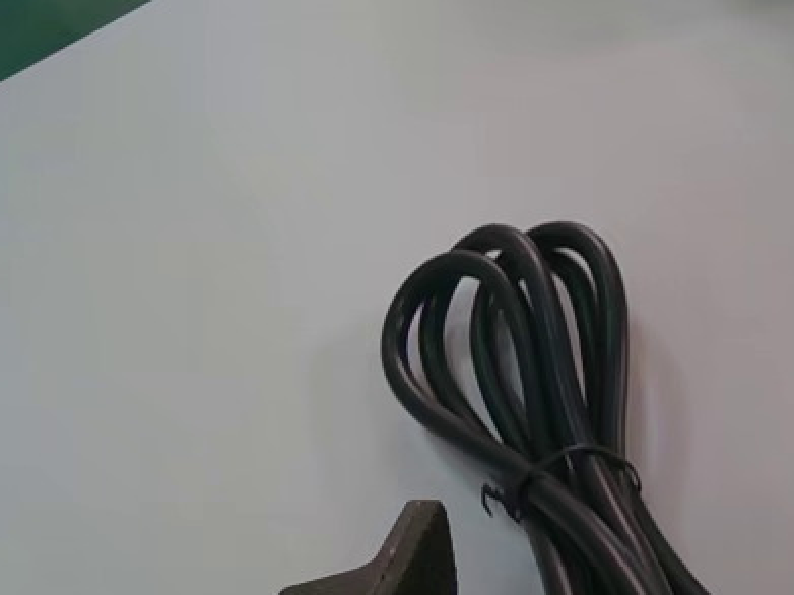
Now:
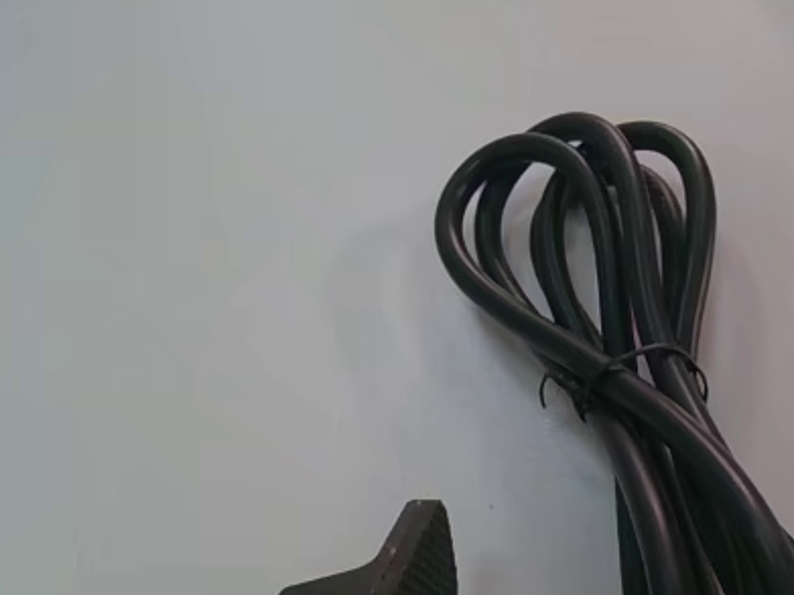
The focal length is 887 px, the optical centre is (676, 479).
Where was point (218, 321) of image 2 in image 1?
[242, 507]
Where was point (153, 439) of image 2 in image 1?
out of view
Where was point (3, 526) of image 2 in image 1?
out of view
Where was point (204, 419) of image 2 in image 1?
out of view
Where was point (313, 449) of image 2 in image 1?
out of view
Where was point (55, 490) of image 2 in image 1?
out of view
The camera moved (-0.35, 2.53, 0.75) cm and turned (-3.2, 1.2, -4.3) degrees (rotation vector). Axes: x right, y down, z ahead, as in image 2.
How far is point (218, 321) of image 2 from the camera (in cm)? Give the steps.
In image 1: (242, 507)
Lens distortion: small
Corrected for the turn = (242, 507) rotated by (3.2, -1.2, 4.3) degrees = (219, 424)
Disparity in y = 424 - 321 = 103 px
Pixels from centre = 424 - 479 = -55 px
Depth = (focal length * move down - pixels from centre * move ahead) / disparity = (887 * 2.53 - (-55) * 0.75) / 103 = (2244.11 - (-41.25)) / 103 = 2285.36 / 103 = 22.2 cm
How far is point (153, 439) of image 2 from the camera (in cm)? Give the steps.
In image 1: out of view, so can't triangulate
Depth by eye ~ 20.5 cm
